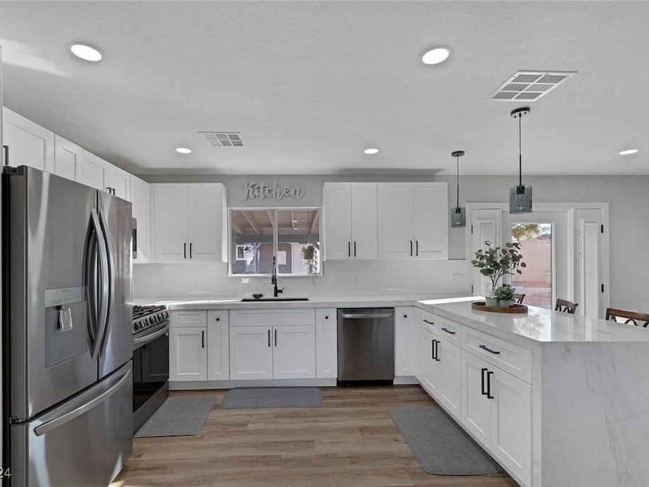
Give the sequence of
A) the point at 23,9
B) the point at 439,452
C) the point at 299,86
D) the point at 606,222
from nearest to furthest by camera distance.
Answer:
the point at 23,9
the point at 299,86
the point at 439,452
the point at 606,222

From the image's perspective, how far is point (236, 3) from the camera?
152 centimetres

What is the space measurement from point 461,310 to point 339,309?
1.36 metres

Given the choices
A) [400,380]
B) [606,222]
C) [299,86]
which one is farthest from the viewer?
[606,222]

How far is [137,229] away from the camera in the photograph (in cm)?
381

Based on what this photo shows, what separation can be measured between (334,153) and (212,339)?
2.34 meters

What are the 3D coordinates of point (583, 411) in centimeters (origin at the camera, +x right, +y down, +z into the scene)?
(131, 85, 193)

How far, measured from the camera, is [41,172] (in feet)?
5.29

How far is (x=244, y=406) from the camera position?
3.48 m

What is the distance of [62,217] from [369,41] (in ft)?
5.62

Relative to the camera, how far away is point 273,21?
1632mm

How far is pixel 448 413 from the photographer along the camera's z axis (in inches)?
126

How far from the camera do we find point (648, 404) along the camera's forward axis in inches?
76.1

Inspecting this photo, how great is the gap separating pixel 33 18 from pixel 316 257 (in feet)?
11.6

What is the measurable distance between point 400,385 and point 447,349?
3.77ft

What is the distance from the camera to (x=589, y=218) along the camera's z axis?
4935 mm

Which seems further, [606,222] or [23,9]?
[606,222]

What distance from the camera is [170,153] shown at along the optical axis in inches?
144

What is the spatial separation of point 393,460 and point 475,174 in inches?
142

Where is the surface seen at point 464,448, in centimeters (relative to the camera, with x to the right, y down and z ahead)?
(102, 150, 274)

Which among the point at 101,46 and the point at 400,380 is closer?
the point at 101,46

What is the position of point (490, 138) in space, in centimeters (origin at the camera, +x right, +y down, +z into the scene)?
(149, -94, 337)

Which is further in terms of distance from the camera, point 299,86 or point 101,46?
point 299,86
